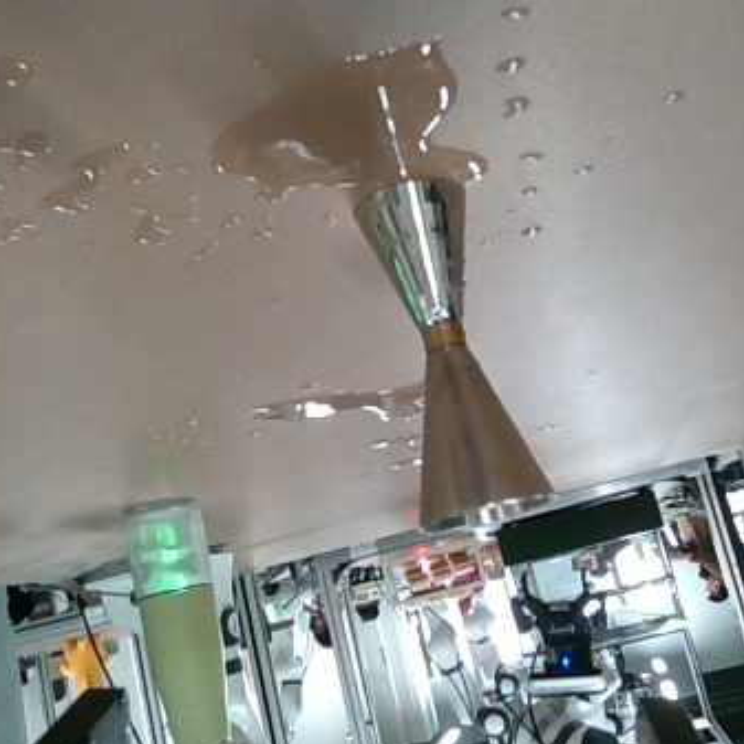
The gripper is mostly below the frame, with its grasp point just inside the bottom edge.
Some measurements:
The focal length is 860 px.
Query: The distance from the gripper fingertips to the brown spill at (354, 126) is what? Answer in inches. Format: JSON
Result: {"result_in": 6.9}
